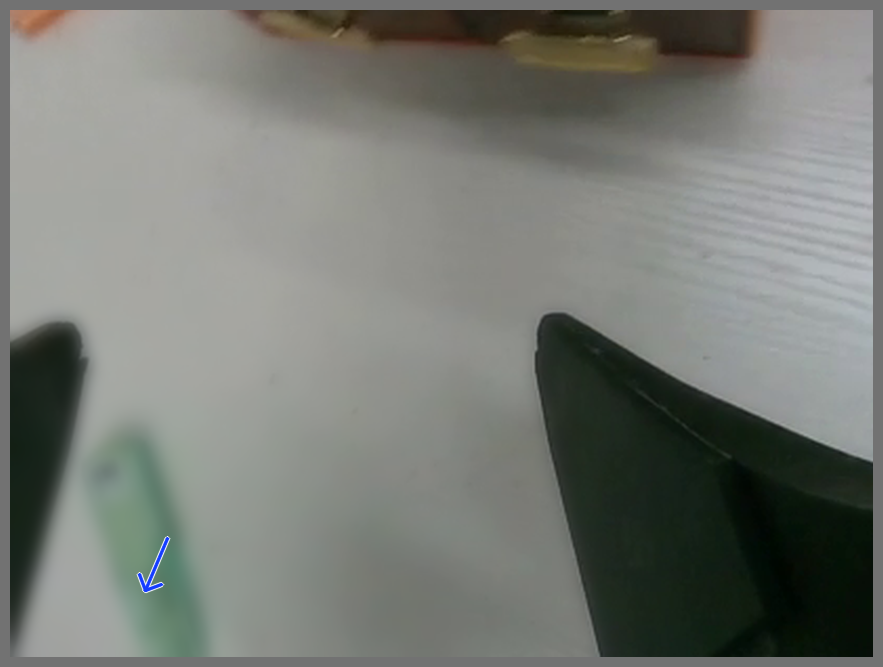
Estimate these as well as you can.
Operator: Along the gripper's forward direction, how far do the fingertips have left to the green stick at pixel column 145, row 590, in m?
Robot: The green stick at pixel column 145, row 590 is 0.006 meters ahead.
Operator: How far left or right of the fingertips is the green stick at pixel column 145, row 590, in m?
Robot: About 0.061 meters left.
